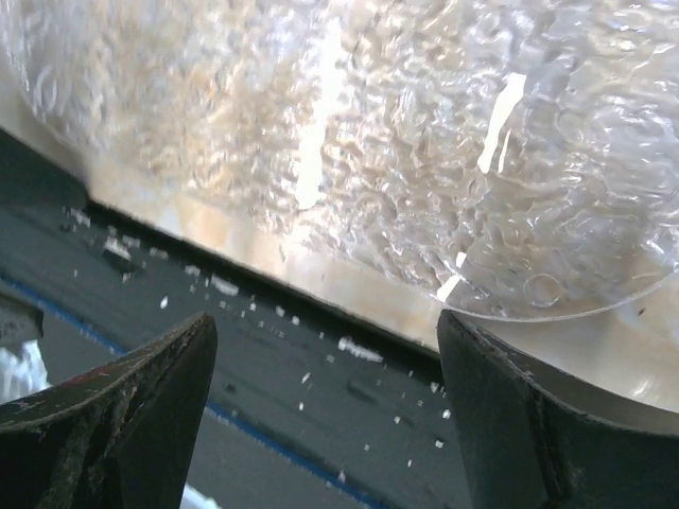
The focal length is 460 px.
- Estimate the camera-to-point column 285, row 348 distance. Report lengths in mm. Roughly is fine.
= 184
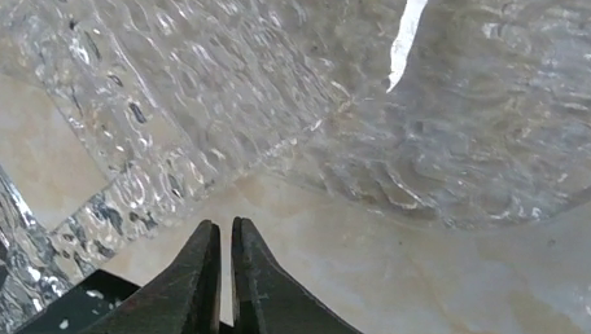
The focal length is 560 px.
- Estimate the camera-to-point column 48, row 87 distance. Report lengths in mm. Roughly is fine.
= 210
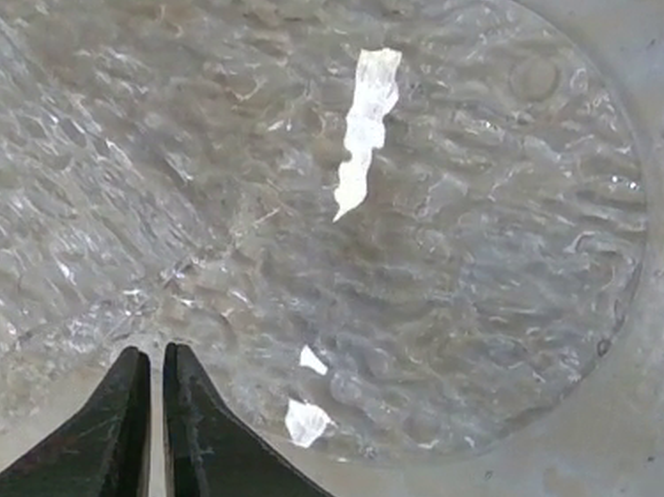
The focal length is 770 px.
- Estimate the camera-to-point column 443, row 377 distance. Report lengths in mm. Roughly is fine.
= 193
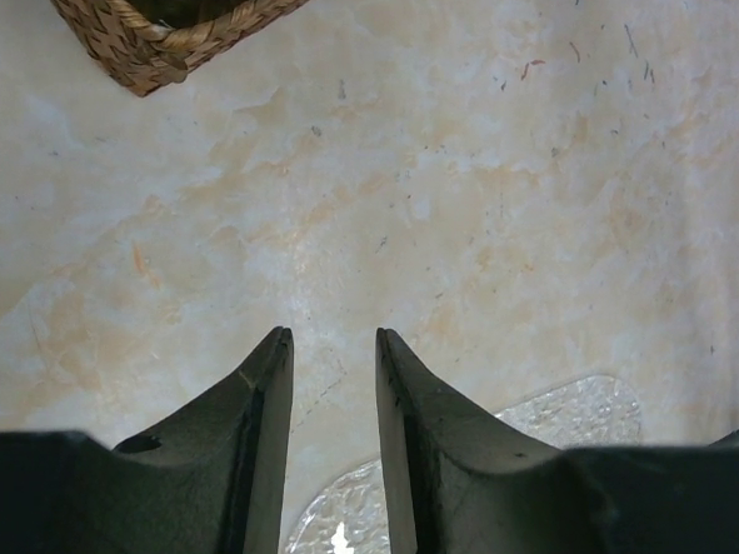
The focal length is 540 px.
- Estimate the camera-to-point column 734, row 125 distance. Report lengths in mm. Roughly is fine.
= 447
